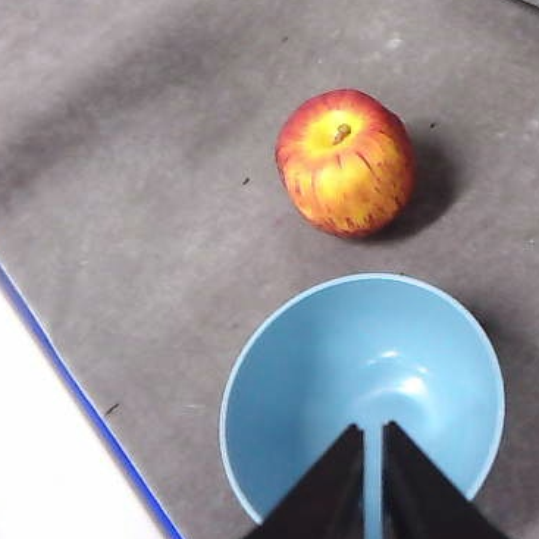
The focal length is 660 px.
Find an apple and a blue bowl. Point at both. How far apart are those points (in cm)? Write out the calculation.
Apple: pixel (344, 146), depth ≈ 33.2 cm
Blue bowl: pixel (369, 351), depth ≈ 33.0 cm
Gap across the image ≈ 10.4 cm
Depth gap = 33.2 − 33.0 = 0.2 cm
Straight-line distance = √(gap across the image² + depth gap²) = √(10.4² + 0.2²) = 10.4 cm
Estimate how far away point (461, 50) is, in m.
0.428
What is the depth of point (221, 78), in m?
0.477
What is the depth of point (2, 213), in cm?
47.0
